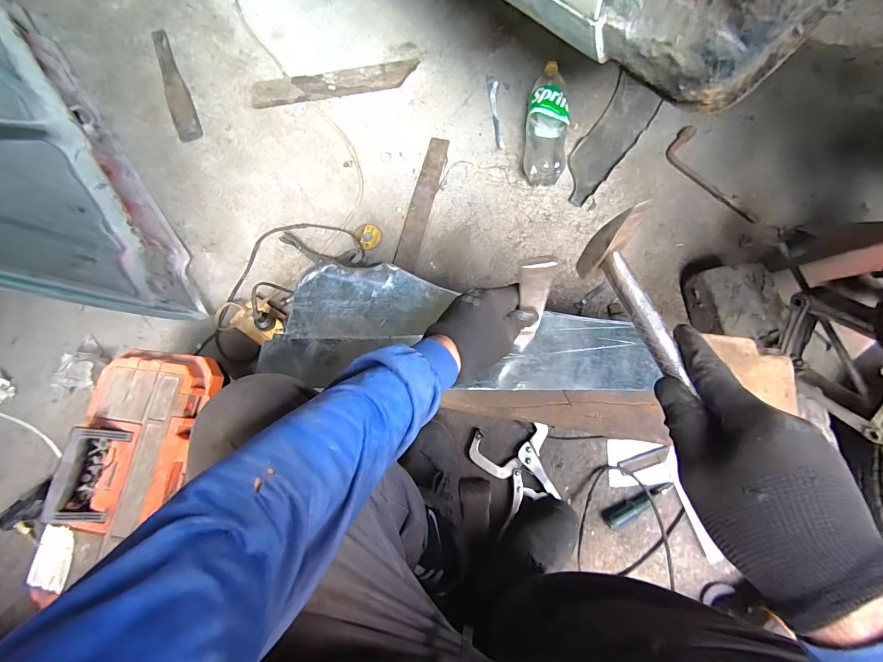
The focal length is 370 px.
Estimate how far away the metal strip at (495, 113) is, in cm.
96.0
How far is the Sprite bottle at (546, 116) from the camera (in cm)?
90.7
